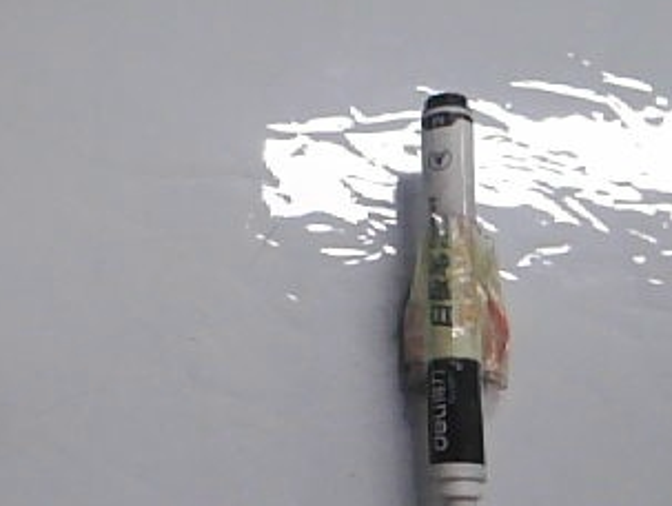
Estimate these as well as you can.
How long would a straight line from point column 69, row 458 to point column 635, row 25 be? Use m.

About 0.232m apart.

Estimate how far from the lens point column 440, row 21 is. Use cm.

37.2cm from the camera.

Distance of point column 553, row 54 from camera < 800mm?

Yes

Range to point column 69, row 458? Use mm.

Close to 298mm.

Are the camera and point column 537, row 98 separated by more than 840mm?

No

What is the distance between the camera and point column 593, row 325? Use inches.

Roughly 13.2in from the viewpoint.

